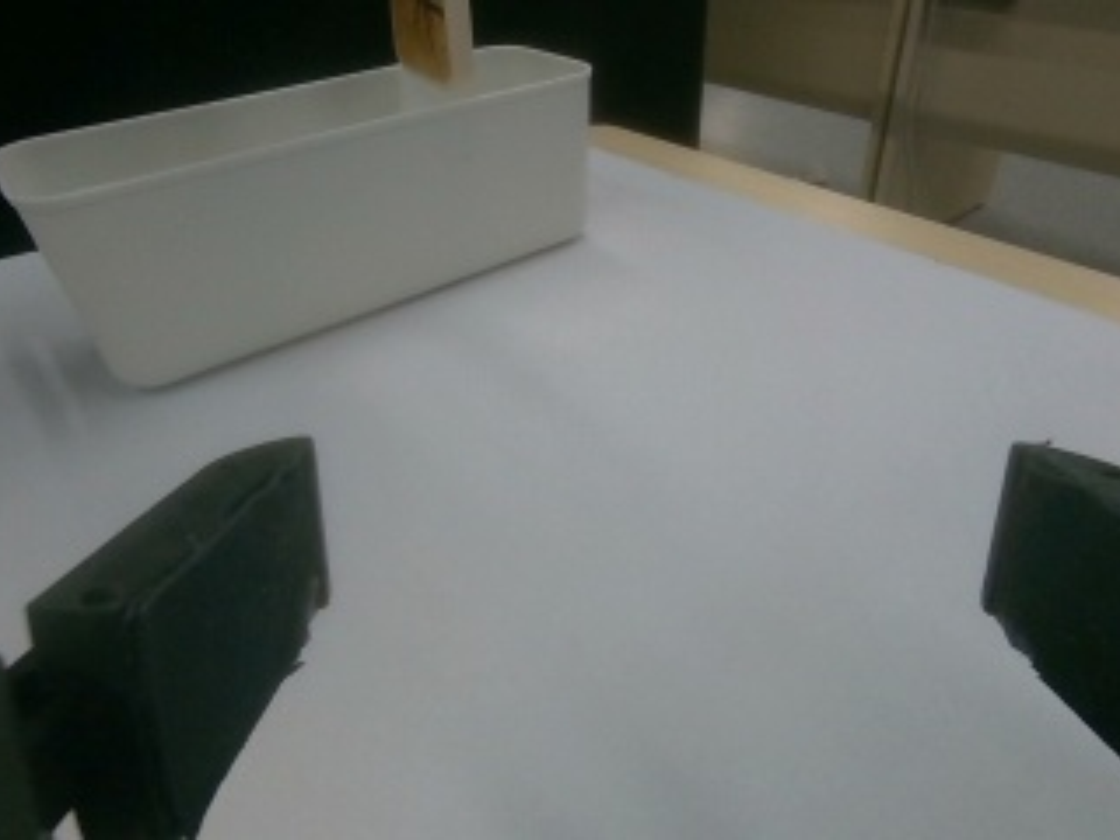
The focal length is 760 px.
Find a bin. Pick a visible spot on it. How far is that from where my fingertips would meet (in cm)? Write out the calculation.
Where the fingertips would meet: at (643, 464), depth ≈ 11.2 cm
Bin: at (299, 218), depth ≈ 33.8 cm
Ahead = object depth - fingertip depth = 33.8 - 11.2 = 22.6 cm
Right of the fingertips ≈ -13.5 cm
Down from the fingertips ≈ -9.6 cm
Straight-line distance = sqrt(ahead^2 + right^2 + down^2) = sqrt(22.6^2 + (-13.5)^2 + (-9.6)^2) = 28.0 cm
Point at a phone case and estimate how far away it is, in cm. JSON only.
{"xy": [428, 40], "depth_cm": 37.0}
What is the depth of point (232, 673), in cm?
6.8
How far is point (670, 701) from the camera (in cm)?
21.0
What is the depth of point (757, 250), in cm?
43.2
